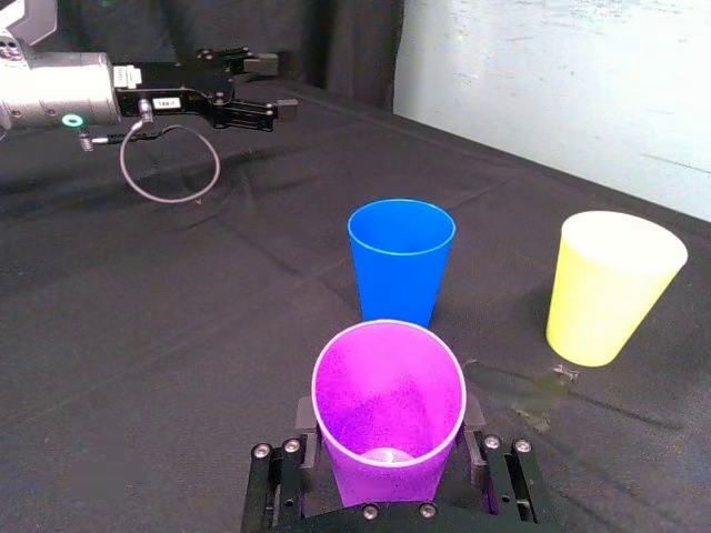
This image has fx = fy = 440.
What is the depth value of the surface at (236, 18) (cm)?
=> The camera is 77.4 cm from the surface at (236, 18).
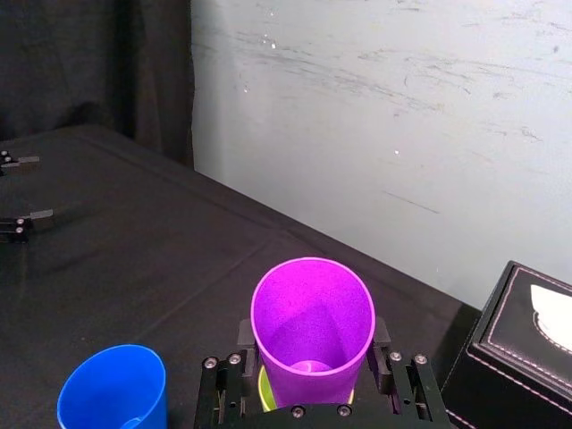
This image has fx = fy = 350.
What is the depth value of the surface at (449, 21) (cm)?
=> The camera is 52.0 cm from the surface at (449, 21).
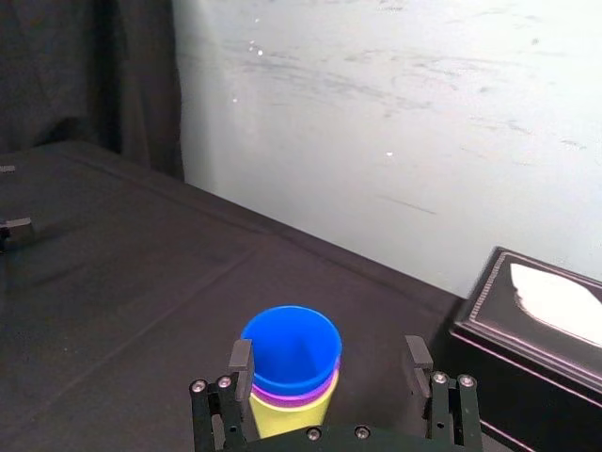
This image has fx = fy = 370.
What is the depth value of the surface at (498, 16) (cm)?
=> The camera is 49.8 cm from the surface at (498, 16).
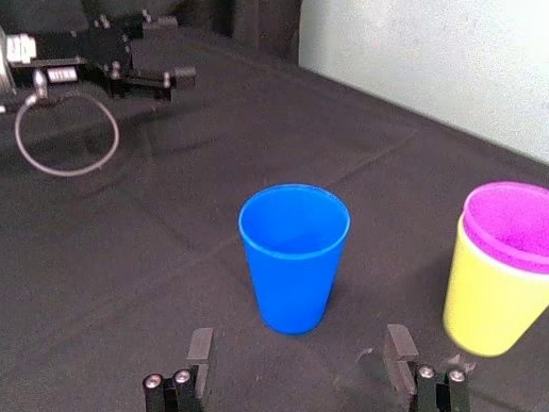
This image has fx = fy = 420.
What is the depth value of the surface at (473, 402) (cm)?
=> The camera is 23.9 cm from the surface at (473, 402).
